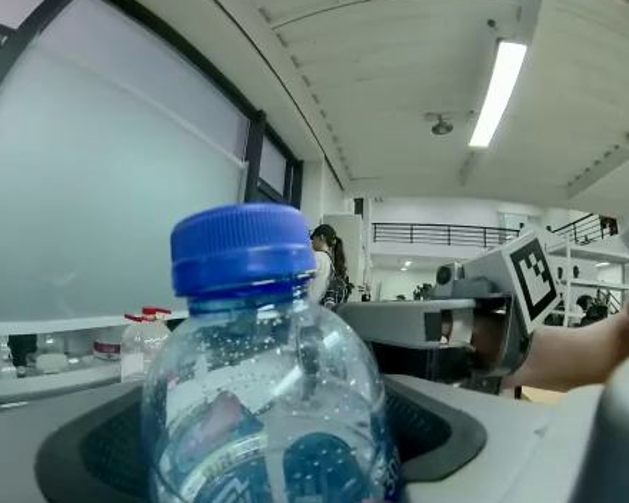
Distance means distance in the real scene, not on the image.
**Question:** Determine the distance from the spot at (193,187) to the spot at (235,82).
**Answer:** 1.04 m

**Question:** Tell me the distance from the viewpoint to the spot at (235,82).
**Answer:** 1.49 m

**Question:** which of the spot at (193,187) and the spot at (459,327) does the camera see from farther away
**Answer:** the spot at (193,187)

